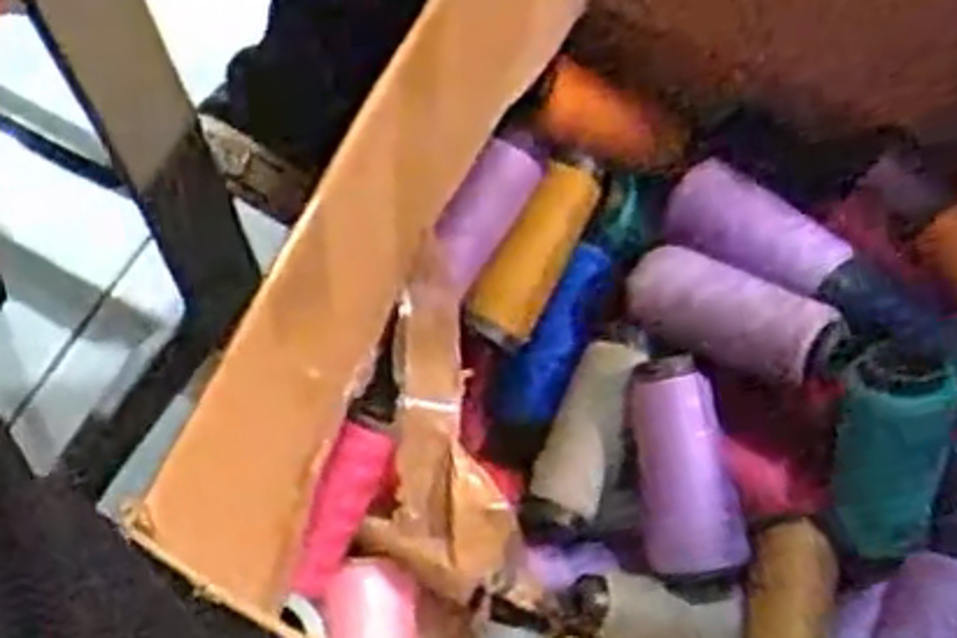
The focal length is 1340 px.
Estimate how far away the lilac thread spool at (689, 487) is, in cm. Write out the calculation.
Endpoints: (662, 358), (704, 590)
True span ≈ 12.5 cm
Span in pixels = √((704 − 662)² + (590 − 358)²) = 236 px
Depth = focal length × true span / span in pixels = 1340 × 12.5 / 236 = 71.0 cm
